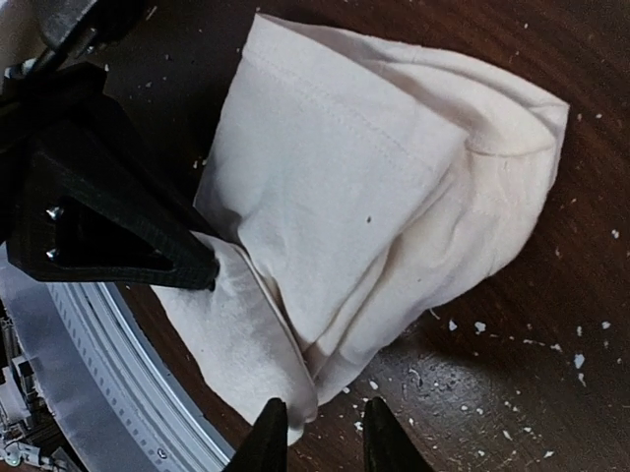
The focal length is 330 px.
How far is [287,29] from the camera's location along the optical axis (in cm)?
9.1

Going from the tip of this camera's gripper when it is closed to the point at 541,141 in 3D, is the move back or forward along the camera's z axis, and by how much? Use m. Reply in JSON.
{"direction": "back", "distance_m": 0.019}

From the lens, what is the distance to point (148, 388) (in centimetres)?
20.4

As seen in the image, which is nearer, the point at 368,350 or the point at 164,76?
the point at 368,350

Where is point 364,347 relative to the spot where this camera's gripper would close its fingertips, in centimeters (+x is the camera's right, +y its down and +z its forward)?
(1.4, -1.6, 1.6)

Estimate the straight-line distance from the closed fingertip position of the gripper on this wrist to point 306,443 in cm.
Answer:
7.3

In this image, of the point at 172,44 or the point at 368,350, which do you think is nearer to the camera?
the point at 368,350

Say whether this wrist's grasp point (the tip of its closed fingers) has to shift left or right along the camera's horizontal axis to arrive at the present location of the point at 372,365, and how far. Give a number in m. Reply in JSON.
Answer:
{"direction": "right", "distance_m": 0.019}

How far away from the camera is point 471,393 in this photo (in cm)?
10.4

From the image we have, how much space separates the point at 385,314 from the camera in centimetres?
10.0

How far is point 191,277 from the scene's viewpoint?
12.0 centimetres

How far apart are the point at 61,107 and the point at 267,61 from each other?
0.08 m

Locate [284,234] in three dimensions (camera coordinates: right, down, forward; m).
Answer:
(-0.011, 0.000, 0.110)

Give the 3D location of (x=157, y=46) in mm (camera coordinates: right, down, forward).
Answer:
(-88, -103, 149)

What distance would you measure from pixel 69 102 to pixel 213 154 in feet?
0.21

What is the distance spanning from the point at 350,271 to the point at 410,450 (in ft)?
0.17

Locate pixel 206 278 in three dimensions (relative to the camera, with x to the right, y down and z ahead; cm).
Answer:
(-4.3, 1.7, 12.0)

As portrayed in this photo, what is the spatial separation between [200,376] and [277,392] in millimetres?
93

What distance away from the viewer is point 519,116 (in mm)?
75

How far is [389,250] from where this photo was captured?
0.09m

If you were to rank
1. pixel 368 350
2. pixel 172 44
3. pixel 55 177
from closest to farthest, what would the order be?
pixel 55 177
pixel 368 350
pixel 172 44

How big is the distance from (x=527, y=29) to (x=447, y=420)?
14.0 cm

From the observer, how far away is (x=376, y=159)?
0.09 metres

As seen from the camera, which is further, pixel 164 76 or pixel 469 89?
pixel 164 76

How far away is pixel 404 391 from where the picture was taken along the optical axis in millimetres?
116

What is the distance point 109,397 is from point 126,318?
0.12 m

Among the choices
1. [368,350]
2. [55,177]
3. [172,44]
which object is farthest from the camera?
[172,44]
